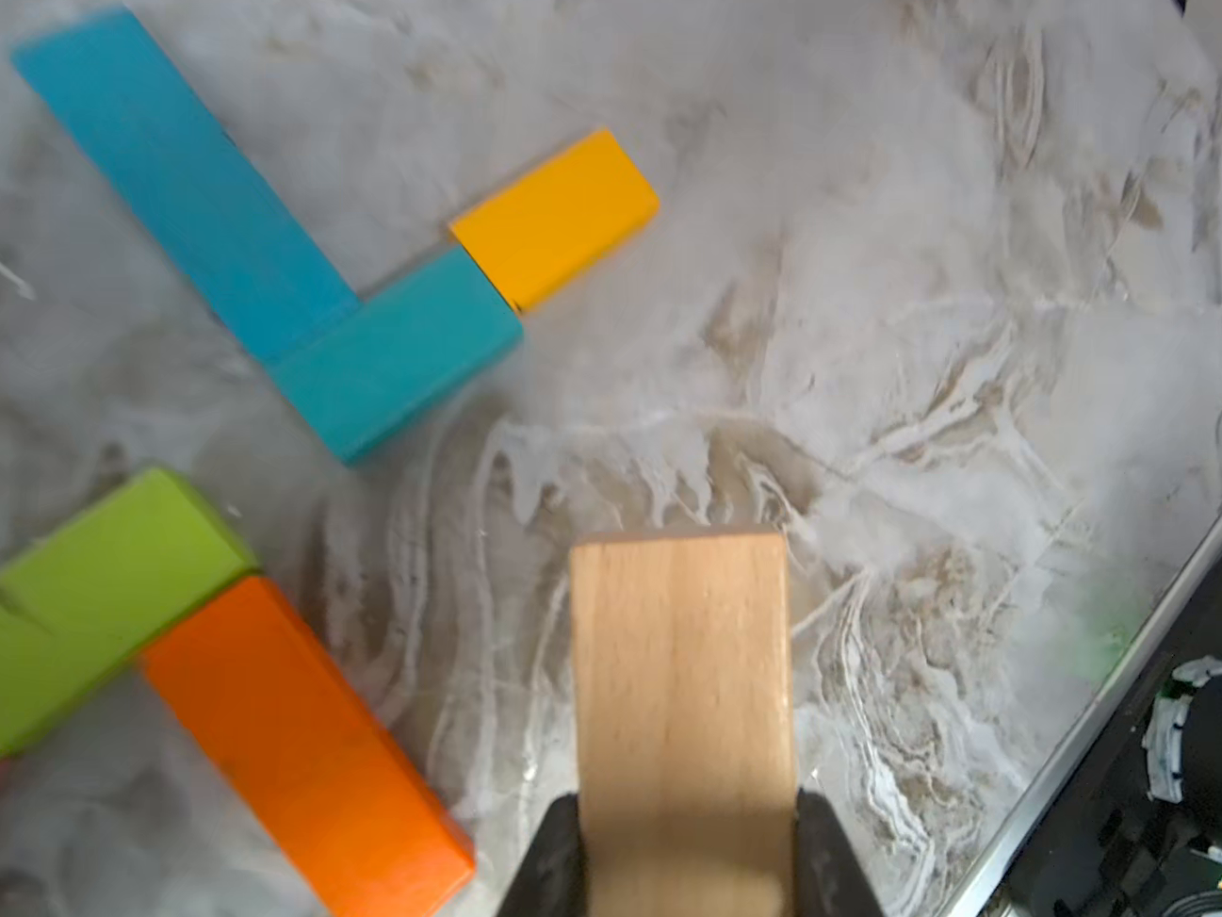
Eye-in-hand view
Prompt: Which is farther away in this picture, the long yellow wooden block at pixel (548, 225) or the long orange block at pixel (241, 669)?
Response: the long yellow wooden block

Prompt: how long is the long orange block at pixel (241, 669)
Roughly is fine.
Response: 9 cm

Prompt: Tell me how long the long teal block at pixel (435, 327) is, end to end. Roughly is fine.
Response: 6 cm

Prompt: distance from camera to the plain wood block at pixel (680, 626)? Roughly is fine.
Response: 9 cm

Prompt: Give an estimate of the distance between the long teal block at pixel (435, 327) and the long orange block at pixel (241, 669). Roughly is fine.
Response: 9 cm

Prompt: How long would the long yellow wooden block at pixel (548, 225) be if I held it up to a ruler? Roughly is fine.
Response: 6 cm

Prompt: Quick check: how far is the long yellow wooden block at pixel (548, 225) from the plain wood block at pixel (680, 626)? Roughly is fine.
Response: 14 cm

